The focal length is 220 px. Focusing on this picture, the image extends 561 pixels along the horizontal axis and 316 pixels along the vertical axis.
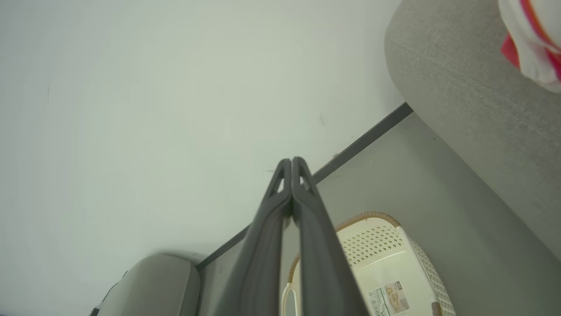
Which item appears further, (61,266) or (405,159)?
(61,266)

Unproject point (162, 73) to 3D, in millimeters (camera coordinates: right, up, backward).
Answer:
(-283, 201, -511)

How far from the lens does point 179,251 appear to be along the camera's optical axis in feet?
3.626

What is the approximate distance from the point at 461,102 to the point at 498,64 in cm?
4.7

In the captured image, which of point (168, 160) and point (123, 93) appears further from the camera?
point (168, 160)

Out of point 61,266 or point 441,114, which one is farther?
point 61,266

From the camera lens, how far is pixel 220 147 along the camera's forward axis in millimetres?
673

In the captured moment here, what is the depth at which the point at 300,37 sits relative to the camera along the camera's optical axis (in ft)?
1.554

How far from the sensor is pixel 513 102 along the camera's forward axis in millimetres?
154

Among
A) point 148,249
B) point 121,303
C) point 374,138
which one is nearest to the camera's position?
point 374,138

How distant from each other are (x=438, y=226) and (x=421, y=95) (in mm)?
300

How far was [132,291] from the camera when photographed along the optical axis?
2.851 feet

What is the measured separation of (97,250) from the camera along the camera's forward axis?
1.077 meters

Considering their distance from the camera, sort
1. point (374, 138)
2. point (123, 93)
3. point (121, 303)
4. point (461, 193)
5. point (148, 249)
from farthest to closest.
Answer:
point (148, 249) → point (121, 303) → point (374, 138) → point (123, 93) → point (461, 193)

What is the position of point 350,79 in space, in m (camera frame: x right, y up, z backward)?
(0.175, 0.195, -0.543)

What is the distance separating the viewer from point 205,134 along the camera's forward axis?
0.637m

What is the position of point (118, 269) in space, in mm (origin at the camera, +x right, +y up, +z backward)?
(-962, -663, -1245)

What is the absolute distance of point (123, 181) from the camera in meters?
0.757

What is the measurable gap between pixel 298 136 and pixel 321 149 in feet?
0.315

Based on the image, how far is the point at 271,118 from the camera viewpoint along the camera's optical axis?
610mm

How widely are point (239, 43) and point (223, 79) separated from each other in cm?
9.4

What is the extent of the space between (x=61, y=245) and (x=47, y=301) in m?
0.532

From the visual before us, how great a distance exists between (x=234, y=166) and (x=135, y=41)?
16.71 inches
